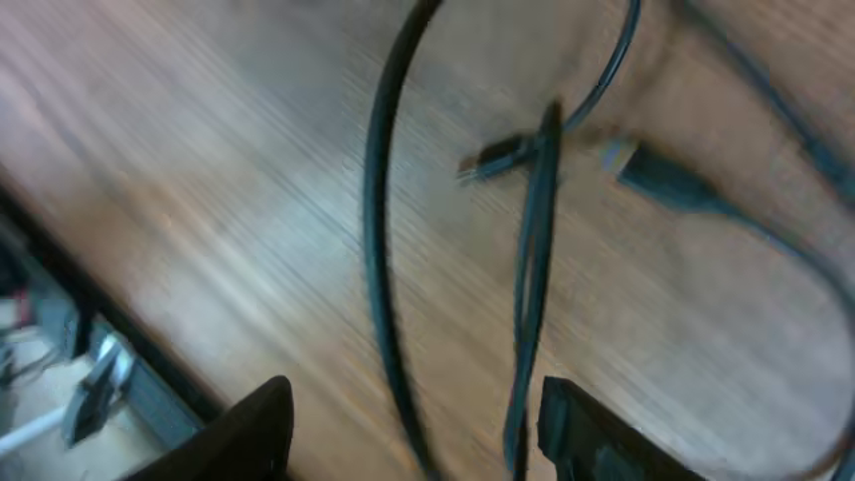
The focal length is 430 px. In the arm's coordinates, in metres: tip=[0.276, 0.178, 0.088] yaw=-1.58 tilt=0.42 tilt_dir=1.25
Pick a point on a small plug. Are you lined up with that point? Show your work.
Small plug: pixel (505, 154)
Going straight down, the gripper lands at: (519, 256)
Error right in the image ≈ -0.008 m
Error up in the image ≈ 0.043 m
Image right, in the arm's axes = (cos(yaw), sin(yaw)) = (cos(-1.58), sin(-1.58)) = (-0.009, -1.000)
Image up, in the arm's axes = (-sin(yaw), cos(yaw)) = (1.000, -0.009)
Move = error right * image right + error up * image up = -0.008 * (-0.009, -1.000) + 0.043 * (1.000, -0.009) = (0.043, 0.008) m
Target = tip + move = (0.276, 0.178) + (0.043, 0.008) = (0.319, 0.186) m
Distance to move = sqrt(0.043^2 + 0.008^2) = 0.044 m
Lined up (within 0.02 m)? 0.044 >= 0.02, so no
